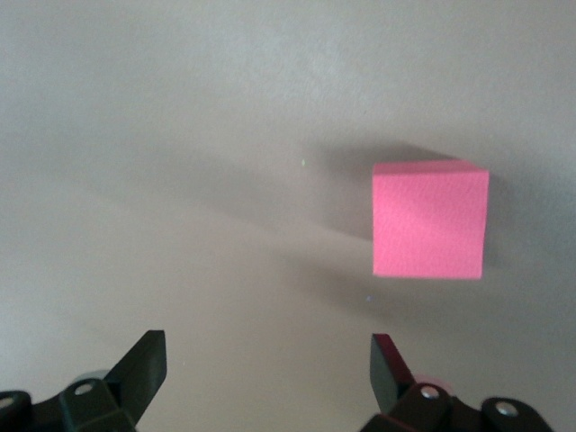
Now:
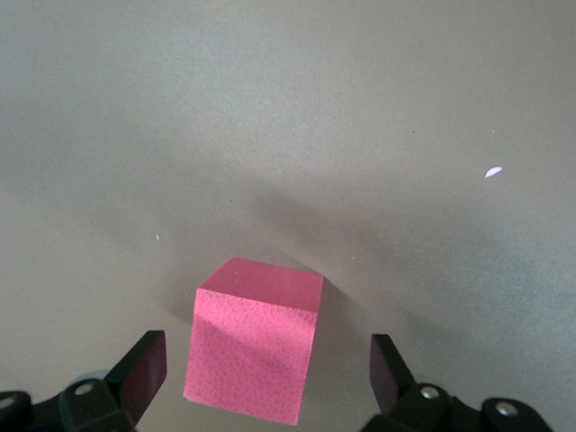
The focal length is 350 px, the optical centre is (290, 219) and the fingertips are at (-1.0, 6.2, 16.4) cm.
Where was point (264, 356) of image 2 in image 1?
[442, 223]
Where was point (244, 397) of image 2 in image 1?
[428, 262]
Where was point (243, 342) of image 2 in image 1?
[422, 215]
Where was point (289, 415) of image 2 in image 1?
[473, 270]
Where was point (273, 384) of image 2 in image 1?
[453, 246]
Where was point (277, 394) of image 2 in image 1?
[459, 254]
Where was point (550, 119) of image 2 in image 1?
out of view
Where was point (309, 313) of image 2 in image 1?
[480, 174]
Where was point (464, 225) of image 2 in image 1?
out of view
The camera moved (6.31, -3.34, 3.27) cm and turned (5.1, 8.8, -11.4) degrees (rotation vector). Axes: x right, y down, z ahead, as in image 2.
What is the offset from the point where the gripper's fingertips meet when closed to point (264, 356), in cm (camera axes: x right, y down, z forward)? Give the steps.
Same point in image 1: (442, 223)
Lens distortion: small
With the camera's turn undone = (442, 223) rotated by (-5.1, -8.8, 11.4) degrees = (376, 277)
Shift in x = 376 - 264 = 112 px
Pixels from centre = 376 - 290 = 86 px
Depth = (focal length * move right - pixels from centre * move ahead) / shift = (350 * 6.31 - 86 * 3.27) / 112 = (2208.5 - 281.22) / 112 = 1927.28 / 112 = 17.2 cm
Right of the camera = (x - centre x) * depth / focal length = (264 - 290) * 17.2 / 350 = -1.3 cm
Down from the camera = (y - centre y) * depth / focal length = (356 - 219) * 17.2 / 350 = 6.7 cm
Offset = (right, down, depth) - fingertips = (-1.3, 6.7, 17.2) - (-1.0, 6.2, 16.4) = (-0.3, 0.5, 0.8) cm
Would the fingertips close on that exact spot? maybe
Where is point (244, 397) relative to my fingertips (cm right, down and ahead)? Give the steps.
Same point in image 1: (428, 262)
Lens distortion: small
With the camera's turn undone = (428, 262) rotated by (-5.1, -8.8, 11.4) degrees = (357, 312)
Shift in x = 357 - 244 = 113 px
Pixels from centre = 357 - 290 = 67 px
Depth = (focal length * move right - pixels from centre * move ahead) / shift = (350 * 6.31 - 67 * 3.27) / 113 = (2208.5 - 219.09) / 113 = 1989.41 / 113 = 17.6 cm
Right of the camera = (x - centre x) * depth / focal length = (244 - 290) * 17.6 / 350 = -2.3 cm
Down from the camera = (y - centre y) * depth / focal length = (397 - 219) * 17.6 / 350 = 9.0 cm
Offset = (right, down, depth) - fingertips = (-2.3, 9.0, 17.6) - (-1.0, 6.2, 16.4) = (-1.3, 2.8, 1.2) cm
Would the fingertips close on that exact spot? no
